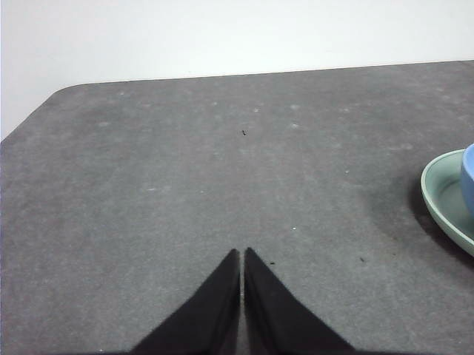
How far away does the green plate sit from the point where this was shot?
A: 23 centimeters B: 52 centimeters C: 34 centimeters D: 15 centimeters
C
